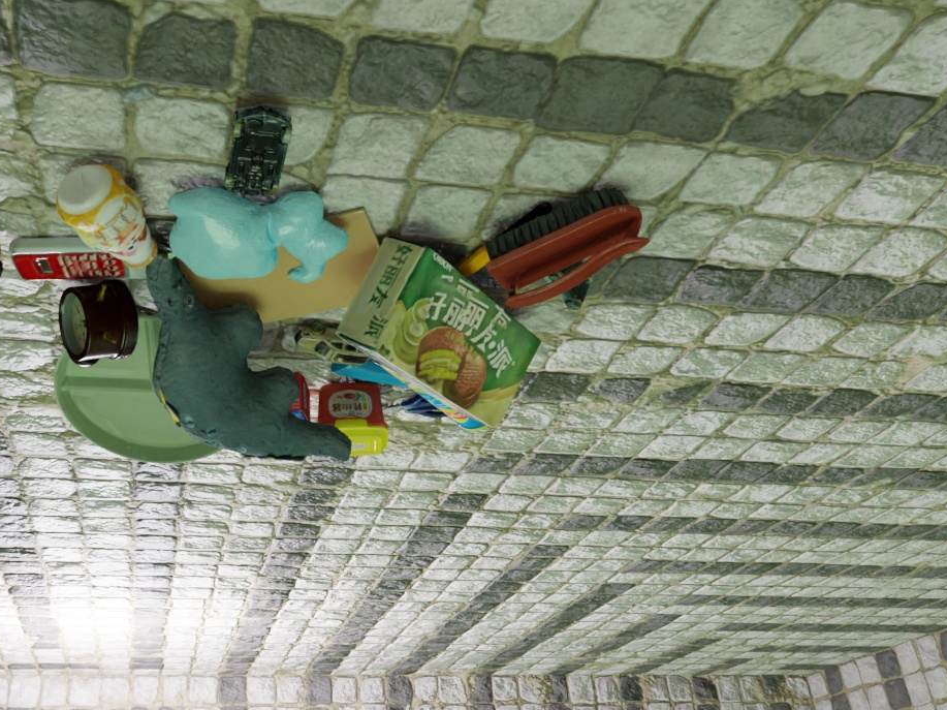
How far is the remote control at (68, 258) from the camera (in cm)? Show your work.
Opposite edges: (15, 268), (141, 268)
Physical span across the view ≈ 12.4 cm
Span in pixels = 141 − 15 = 126 px
Focal length ≈ 950 px
Distance = focal length × physical span / span in pixels = 950 × 12.4 / 126 = 93.5 cm
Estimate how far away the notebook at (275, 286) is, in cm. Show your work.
Opposite edges: (206, 306), (379, 242)
Physical span across the view ≈ 19.0 cm
Span in pixels = √((379 − 206)² + (306 − 242)²) = 184 px
Distance = focal length × physical span / span in pixels = 950 × 19.0 / 184 = 98.1 cm
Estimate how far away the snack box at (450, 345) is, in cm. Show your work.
Opposite edges: (365, 276), (517, 390)
Physical span across the view ≈ 19.7 cm
Span in pixels = √((517 − 365)² + (390 − 276)²) = 190 px
Distance = focal length × physical span / span in pixels = 950 × 19.7 / 190 = 98.5 cm
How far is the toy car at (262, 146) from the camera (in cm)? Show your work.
Opposite edges: (265, 105), (251, 197)
Physical span across the view ≈ 7.8 cm
Span in pixels = √((265 − 251)² + (197 − 105)²) = 93 px
Distance = focal length × physical span / span in pixels = 950 × 7.8 / 93 = 79.7 cm
